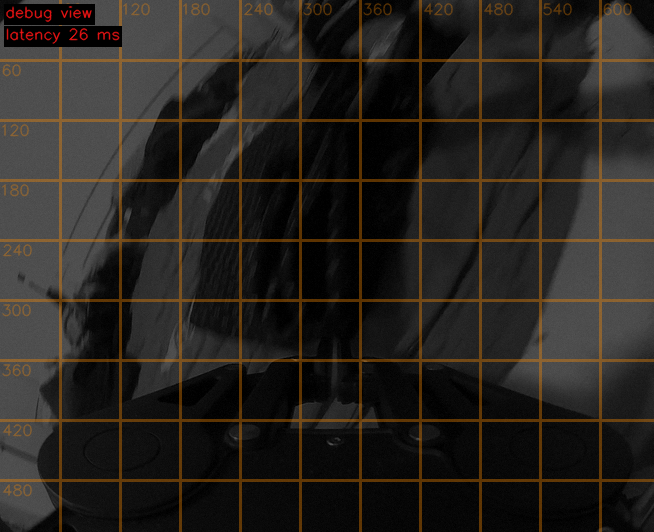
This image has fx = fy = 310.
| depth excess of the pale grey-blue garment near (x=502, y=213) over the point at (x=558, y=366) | 5.1 centimetres |
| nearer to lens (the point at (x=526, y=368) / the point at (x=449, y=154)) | the point at (x=526, y=368) |
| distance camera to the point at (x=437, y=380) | 8.7 centimetres |
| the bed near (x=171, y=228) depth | 61.2 centimetres |
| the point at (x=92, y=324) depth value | 49.5 centimetres |
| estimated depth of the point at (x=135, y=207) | 92.6 centimetres |
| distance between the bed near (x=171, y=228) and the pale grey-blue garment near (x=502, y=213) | 64.8 centimetres |
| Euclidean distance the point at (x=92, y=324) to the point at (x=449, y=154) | 70.3 centimetres |
